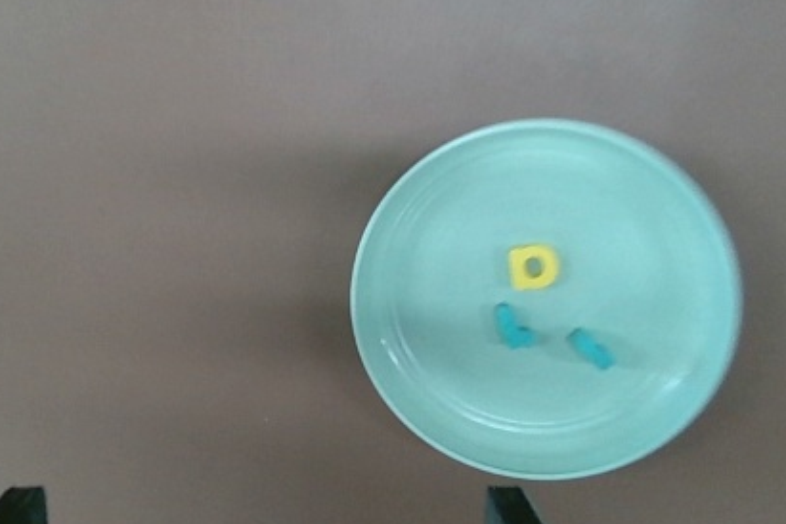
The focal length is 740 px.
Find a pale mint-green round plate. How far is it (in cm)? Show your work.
Location: (647, 280)
Endpoints: (352, 300), (741, 300)
Size in the image = 741 - 352 = 389 px
Actual size: about 19.8 cm
Depth = focal length * actual size / size in the image = 740 * 19.8 / 389 = 37.7 cm
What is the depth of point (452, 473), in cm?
44.7
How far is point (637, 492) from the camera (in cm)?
42.5
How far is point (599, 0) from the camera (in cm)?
37.7
